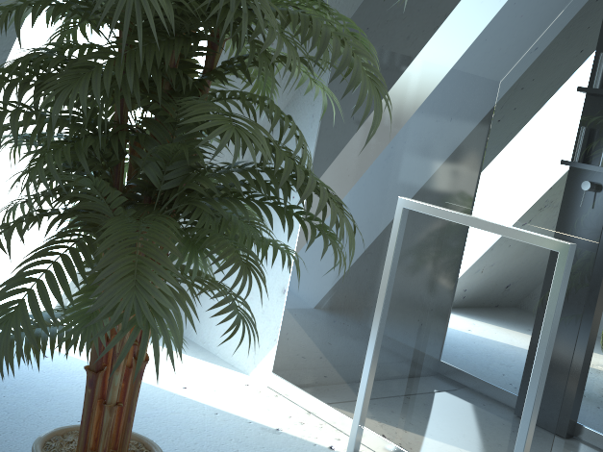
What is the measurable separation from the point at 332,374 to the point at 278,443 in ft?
1.22

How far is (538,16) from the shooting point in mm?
2477

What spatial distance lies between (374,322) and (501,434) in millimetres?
516

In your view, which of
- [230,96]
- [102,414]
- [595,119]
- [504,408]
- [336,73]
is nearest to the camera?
[336,73]

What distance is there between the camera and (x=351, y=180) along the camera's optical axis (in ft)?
9.95

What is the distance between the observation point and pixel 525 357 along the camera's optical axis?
2448 millimetres

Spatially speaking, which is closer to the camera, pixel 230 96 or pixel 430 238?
pixel 230 96

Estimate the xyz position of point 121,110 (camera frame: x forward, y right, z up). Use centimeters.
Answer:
(174, -37, 24)

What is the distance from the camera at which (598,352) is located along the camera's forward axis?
11.0ft

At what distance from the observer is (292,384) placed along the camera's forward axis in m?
3.21

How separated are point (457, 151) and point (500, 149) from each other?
16 cm

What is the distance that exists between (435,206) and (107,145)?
3.83 feet

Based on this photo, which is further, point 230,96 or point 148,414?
point 148,414

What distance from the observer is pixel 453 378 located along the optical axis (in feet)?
8.66

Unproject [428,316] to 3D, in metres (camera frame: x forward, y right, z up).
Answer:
(2.73, 0.41, -0.29)

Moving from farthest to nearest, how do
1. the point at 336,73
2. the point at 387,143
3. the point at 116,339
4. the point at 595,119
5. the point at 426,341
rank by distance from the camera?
the point at 387,143, the point at 426,341, the point at 595,119, the point at 336,73, the point at 116,339

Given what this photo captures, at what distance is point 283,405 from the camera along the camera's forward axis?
3.15m

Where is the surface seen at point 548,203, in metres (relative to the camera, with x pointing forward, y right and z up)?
(2.42, 0.70, 0.06)

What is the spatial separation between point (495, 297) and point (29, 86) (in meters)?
1.54

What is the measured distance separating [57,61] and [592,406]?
2.64 meters

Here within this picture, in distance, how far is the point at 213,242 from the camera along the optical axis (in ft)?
5.15

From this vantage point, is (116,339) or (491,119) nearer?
(116,339)

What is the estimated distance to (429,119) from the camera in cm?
277
